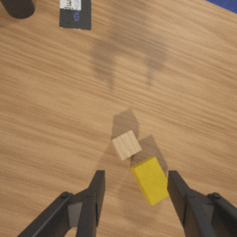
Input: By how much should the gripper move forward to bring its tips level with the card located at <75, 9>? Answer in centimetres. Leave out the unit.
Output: 20.6
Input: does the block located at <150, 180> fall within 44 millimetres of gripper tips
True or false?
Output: false
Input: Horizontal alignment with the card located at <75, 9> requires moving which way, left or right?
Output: left
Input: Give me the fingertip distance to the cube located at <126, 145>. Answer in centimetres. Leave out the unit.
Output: 8.0
